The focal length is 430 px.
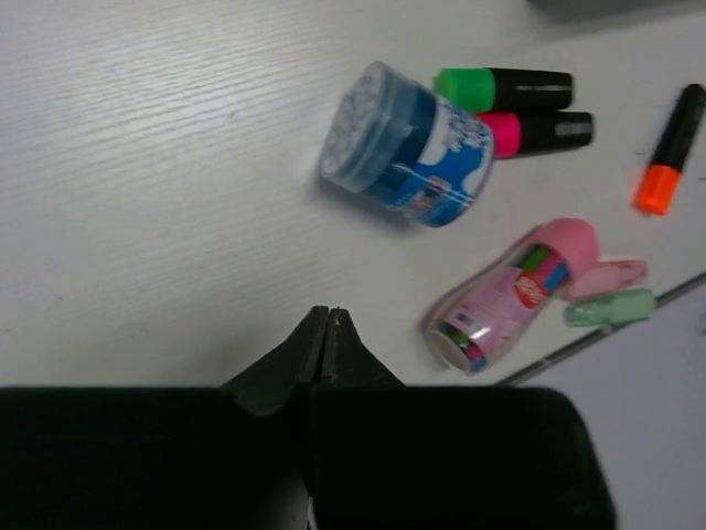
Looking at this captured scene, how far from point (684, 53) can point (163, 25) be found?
1.261 ft

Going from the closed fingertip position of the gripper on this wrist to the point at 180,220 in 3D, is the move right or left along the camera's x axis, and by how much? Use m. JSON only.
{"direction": "left", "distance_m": 0.082}

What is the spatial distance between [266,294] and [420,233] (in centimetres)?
10.6

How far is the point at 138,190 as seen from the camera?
0.727 feet

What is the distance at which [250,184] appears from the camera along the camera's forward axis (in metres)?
0.241

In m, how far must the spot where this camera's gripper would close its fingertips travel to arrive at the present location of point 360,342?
0.041

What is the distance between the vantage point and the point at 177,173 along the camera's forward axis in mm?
227

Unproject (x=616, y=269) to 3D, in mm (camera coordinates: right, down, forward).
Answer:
(211, 1, 334)

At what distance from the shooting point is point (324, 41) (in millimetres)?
243

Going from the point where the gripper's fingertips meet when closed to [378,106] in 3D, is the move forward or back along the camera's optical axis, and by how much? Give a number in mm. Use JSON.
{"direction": "forward", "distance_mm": 48}

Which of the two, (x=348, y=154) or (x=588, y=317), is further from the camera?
(x=588, y=317)

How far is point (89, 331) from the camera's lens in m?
0.223

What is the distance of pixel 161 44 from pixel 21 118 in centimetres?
7.4

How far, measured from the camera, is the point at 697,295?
1.266 feet

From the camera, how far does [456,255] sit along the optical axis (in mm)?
293

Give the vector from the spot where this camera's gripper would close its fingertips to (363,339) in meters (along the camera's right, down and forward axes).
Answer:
(0.017, 0.028, 0.129)

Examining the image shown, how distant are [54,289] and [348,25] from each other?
212mm

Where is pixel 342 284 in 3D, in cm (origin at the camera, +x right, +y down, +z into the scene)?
(-0.1, 0.9, 26.8)

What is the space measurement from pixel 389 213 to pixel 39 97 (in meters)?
0.192

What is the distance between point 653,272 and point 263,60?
0.353 meters

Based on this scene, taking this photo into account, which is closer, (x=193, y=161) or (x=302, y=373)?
(x=302, y=373)

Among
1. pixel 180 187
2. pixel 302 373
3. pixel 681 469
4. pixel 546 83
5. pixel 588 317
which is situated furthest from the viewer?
pixel 681 469

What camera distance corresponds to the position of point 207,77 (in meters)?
0.225

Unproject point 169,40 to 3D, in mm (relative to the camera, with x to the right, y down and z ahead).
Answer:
(-89, -116, 217)

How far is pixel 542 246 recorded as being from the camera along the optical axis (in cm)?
28.4

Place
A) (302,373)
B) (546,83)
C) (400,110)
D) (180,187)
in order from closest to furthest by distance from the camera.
(302,373)
(400,110)
(180,187)
(546,83)
